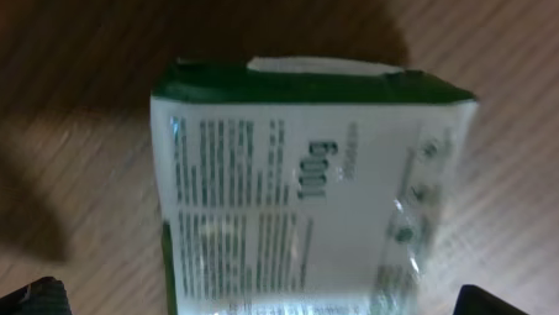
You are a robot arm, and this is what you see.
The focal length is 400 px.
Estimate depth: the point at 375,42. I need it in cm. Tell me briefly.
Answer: Estimated at 9.0 cm.
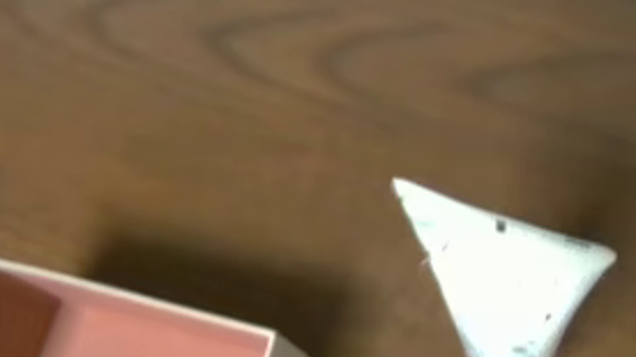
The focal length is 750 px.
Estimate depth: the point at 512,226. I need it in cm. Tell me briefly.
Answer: Estimated at 24.2 cm.
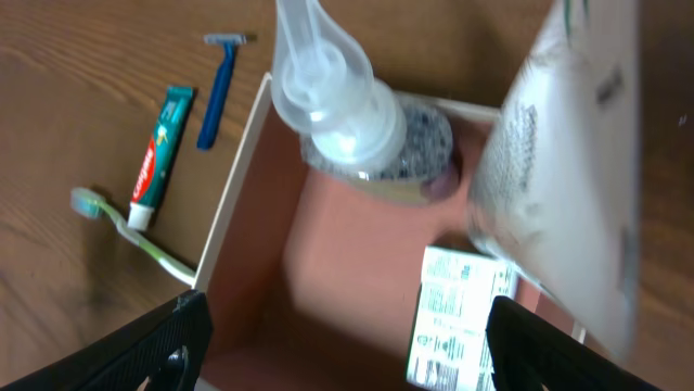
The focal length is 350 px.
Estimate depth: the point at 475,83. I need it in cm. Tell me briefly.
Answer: Estimated at 26.4 cm.
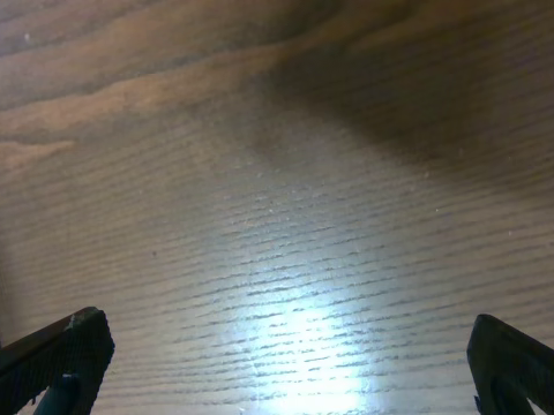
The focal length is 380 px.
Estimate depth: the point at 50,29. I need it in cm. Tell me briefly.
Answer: Estimated at 17.8 cm.
